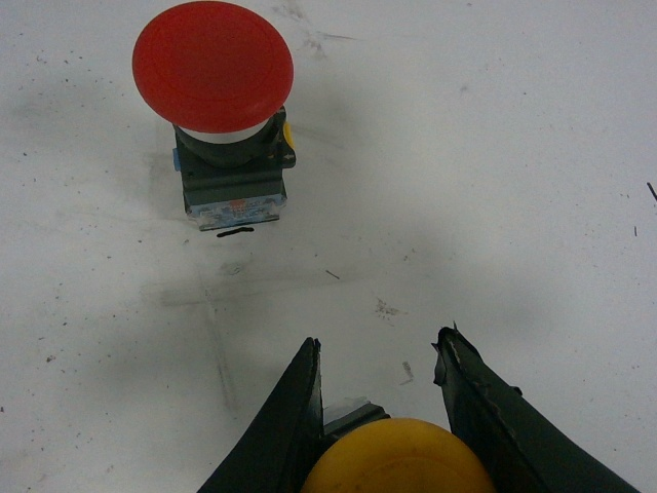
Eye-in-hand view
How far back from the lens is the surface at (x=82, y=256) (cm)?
About 15.3 centimeters
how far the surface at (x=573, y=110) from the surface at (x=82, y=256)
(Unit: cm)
About 24.2 centimeters
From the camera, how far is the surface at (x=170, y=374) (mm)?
About 145 millimeters
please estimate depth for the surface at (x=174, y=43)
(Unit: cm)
About 9.9 centimeters
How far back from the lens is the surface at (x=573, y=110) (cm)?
About 21.3 centimeters
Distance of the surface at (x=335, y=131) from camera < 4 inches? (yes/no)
No
